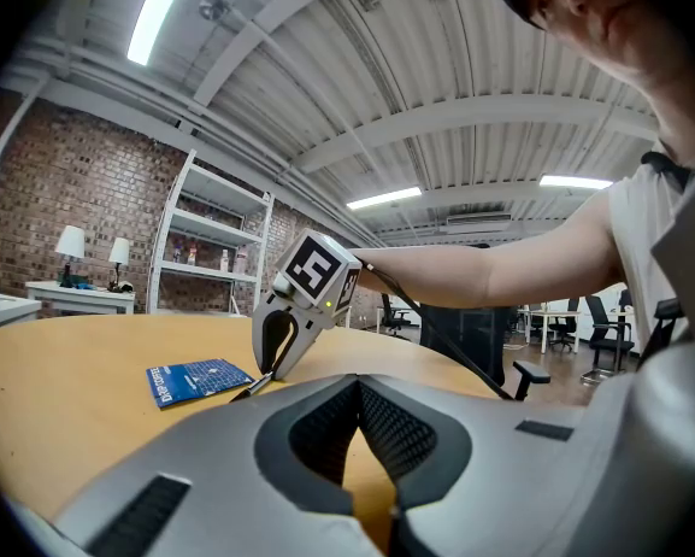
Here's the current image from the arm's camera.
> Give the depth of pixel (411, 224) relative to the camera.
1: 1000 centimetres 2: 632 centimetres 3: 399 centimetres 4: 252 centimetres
3
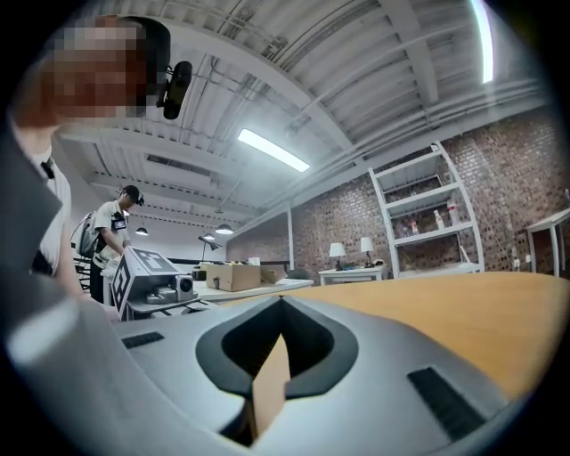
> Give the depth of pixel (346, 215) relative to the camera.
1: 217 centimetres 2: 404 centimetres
1
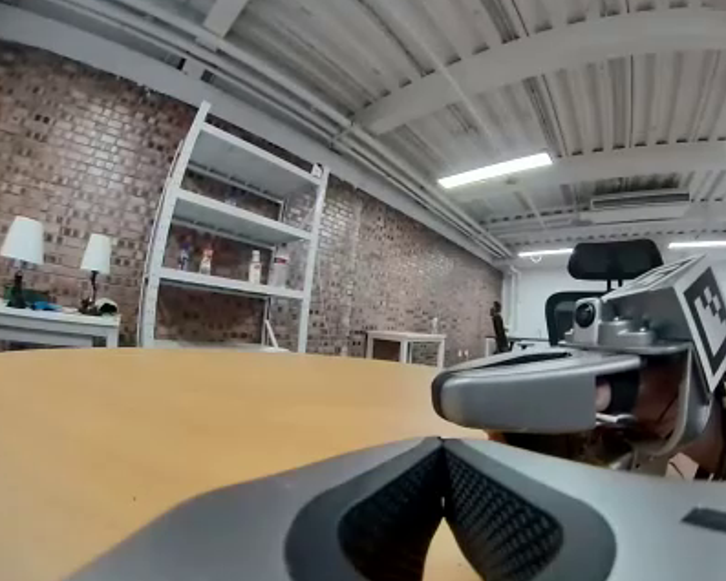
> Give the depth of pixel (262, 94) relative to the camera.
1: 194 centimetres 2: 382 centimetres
1
